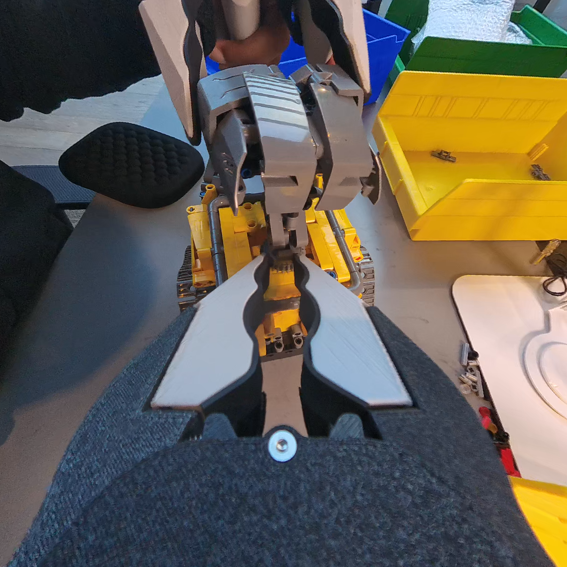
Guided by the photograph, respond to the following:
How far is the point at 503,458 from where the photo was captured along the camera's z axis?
8.15 inches

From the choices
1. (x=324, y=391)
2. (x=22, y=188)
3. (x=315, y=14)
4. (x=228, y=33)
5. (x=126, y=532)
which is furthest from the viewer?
(x=22, y=188)

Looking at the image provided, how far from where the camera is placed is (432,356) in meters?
0.249

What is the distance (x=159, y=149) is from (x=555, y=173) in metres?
0.588

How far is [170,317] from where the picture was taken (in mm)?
255

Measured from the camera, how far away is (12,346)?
0.234 m

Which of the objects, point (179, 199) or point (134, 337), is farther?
point (179, 199)

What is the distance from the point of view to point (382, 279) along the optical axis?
0.291 m

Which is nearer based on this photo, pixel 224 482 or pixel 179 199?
pixel 224 482

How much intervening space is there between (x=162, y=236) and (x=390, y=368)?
0.984ft

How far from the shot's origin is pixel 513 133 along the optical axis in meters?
0.395

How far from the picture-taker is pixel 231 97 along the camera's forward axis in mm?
108

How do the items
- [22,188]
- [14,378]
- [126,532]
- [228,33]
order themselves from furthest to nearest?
[22,188] → [14,378] → [228,33] → [126,532]

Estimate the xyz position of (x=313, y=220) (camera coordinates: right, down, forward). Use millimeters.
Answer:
(21, -44, 176)

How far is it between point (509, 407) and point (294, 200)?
0.270 meters

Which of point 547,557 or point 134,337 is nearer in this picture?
point 547,557

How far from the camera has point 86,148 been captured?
34.6 centimetres

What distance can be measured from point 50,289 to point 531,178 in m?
0.657

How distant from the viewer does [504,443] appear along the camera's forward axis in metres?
0.210

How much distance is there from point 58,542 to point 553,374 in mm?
351

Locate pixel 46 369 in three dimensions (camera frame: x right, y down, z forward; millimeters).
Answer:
(-208, 76, 226)

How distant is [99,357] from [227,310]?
21.1 cm

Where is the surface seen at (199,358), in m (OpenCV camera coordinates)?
(-0.025, 0.022, 0.075)
